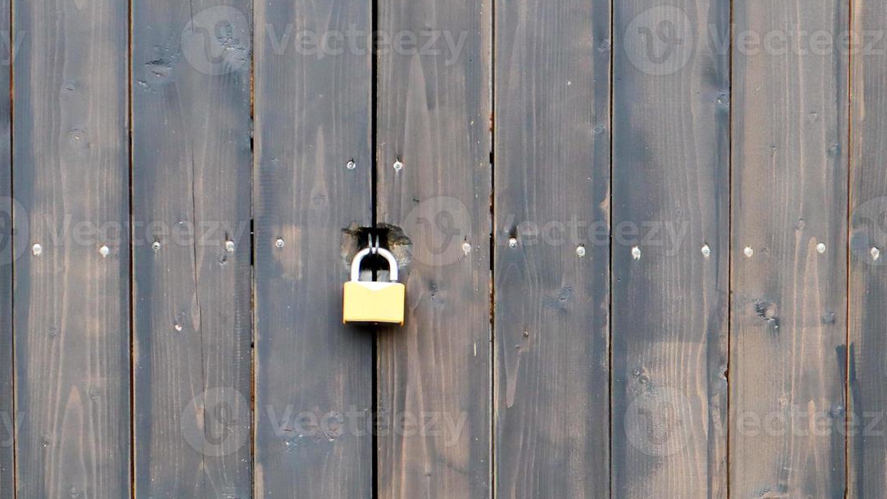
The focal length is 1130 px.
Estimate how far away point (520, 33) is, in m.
1.004
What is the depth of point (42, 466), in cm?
100.7
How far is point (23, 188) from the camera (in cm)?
100.3
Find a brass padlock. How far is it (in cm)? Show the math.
Position in the image: (374, 293)
Edge pixels: (372, 243), (376, 321)
Size in pixels = sqrt((376 - 372)^2 + (321 - 243)^2) = 78 px
Actual size ≈ 6.5 cm
Depth = focal length * actual size / size in pixels = 1130 * 6.5 / 78 = 94.2 cm
